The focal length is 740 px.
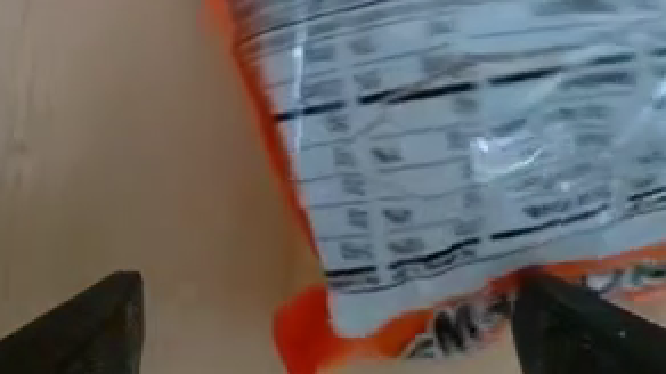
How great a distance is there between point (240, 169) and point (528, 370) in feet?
0.172

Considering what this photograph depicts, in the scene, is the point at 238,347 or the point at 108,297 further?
the point at 238,347

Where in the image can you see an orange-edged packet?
[594, 96]

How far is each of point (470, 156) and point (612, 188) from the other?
0.023 metres

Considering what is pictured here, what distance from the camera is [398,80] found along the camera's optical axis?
0.098 m

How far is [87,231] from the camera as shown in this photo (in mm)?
114

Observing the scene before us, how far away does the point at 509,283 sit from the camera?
0.368 feet

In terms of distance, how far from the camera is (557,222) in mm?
109

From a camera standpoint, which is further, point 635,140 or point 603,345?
point 635,140

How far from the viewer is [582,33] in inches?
4.04

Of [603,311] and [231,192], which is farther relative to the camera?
[231,192]

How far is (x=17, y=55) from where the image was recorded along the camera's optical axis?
0.355 ft

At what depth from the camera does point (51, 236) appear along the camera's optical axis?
0.368 feet

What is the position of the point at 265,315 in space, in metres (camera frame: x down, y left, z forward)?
(0.021, 0.012, 0.123)

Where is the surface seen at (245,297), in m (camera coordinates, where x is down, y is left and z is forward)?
(0.018, 0.015, 0.122)

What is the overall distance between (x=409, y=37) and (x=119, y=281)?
51mm

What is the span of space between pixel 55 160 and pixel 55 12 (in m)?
0.023

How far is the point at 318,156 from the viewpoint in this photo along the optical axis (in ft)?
0.326
